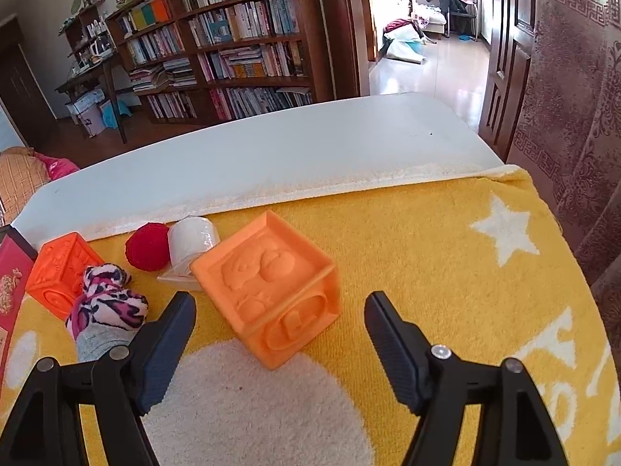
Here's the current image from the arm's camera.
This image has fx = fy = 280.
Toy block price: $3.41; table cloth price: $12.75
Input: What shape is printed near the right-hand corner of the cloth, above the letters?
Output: A white star is printed there.
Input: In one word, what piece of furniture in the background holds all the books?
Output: Bookcase
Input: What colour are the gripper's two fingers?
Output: The gripper's fingers are black.
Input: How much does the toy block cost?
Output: The toy block costs $3.41.
Input: How wide is the lighter orange cube at (270, 293) where the fingers would close on it? Answer in a sentence.
Output: For the lighter orange cube at (270, 293), the width is 53 millimeters.
